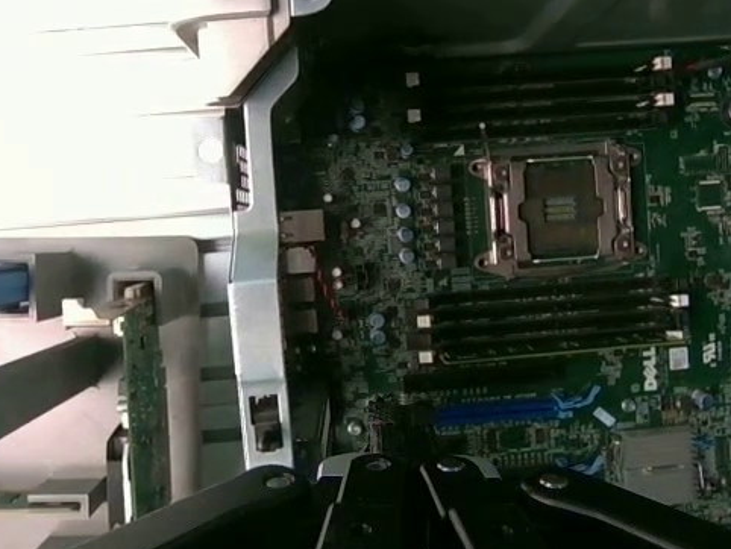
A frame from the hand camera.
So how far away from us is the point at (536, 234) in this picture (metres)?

0.348 m.

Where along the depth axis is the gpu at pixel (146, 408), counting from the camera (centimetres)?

31.3 cm.

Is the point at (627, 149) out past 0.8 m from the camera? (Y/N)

N.

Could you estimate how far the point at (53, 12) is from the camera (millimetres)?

356 mm.

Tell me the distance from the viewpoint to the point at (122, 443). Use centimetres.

30.3 cm.

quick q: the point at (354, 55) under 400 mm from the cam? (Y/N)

Y.

